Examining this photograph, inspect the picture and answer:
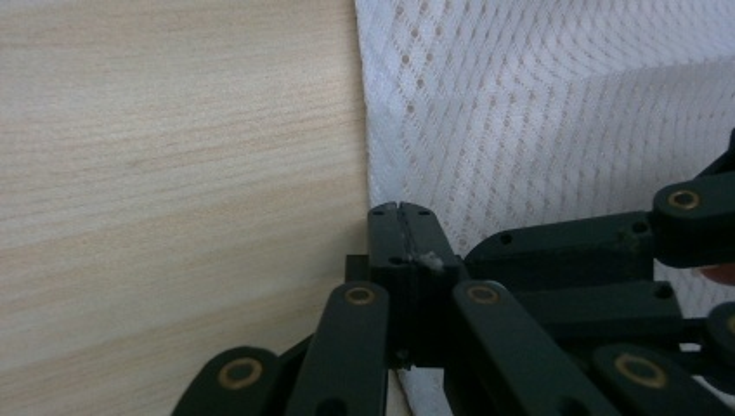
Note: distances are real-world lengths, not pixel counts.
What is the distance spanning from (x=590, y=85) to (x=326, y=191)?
0.369 feet

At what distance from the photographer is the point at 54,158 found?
9.7cm

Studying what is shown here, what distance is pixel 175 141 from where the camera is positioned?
10.5 cm

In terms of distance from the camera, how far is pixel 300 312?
0.115m

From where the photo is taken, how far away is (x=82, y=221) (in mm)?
99

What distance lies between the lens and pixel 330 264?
0.118m

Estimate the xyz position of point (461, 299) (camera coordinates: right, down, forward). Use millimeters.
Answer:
(16, 15, 64)

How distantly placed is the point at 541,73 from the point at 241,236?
4.78 inches

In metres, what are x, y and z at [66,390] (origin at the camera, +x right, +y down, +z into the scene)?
(-0.079, 0.048, 0.098)

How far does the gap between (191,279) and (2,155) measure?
5.5cm

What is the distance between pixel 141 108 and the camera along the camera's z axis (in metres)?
0.103

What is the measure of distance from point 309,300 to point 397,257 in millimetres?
51

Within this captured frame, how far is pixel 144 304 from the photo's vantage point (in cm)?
10.2

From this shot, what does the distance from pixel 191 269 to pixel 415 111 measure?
8.4 centimetres

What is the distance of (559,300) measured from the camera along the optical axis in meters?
0.078

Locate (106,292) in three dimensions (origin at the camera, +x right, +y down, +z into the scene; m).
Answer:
(-0.070, 0.022, 0.100)

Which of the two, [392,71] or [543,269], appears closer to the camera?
[543,269]

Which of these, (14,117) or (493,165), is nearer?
(14,117)

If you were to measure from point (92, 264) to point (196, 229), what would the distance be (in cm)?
2.7

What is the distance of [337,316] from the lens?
2.40 inches
